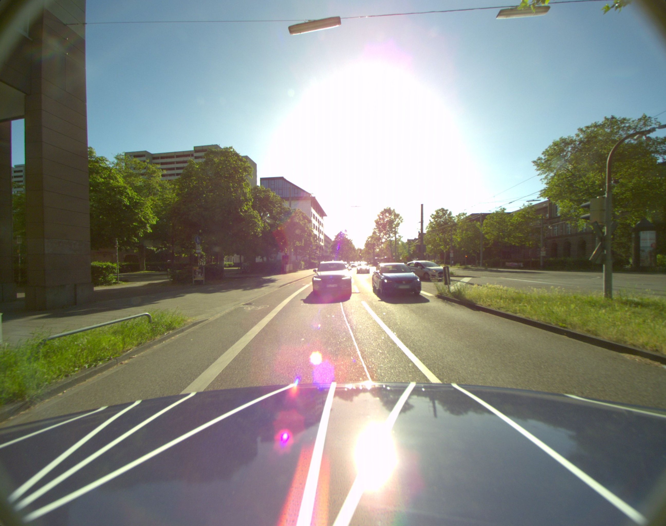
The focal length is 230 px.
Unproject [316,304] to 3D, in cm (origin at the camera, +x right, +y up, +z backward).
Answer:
(-73, -158, -961)

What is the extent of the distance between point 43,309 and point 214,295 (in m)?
5.74

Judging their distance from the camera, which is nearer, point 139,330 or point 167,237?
point 139,330

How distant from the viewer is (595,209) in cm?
701

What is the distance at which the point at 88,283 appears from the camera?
27.8ft

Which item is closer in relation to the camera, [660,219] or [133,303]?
[133,303]

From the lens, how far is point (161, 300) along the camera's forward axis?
10262mm

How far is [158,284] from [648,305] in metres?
23.6

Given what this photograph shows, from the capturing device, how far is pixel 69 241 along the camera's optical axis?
7959 mm

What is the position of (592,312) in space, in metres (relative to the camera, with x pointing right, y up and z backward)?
(6.29, -1.15, -5.70)

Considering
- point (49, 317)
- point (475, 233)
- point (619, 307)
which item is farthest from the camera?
point (475, 233)

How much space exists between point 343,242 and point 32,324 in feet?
213

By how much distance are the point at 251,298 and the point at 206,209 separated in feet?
30.9

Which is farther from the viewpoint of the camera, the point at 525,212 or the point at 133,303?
the point at 525,212

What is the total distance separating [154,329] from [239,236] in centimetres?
1713

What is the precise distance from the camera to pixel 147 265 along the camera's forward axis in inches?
1517

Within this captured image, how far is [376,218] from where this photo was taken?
4543 centimetres

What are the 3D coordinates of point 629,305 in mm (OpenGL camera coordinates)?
(8035, -1077, -6370)

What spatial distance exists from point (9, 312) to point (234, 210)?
1170 cm

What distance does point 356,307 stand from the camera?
8.42 metres

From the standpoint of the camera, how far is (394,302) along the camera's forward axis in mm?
9053

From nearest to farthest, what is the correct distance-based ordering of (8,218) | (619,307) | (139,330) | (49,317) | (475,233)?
(139,330), (619,307), (49,317), (8,218), (475,233)

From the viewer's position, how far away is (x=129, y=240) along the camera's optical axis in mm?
21062
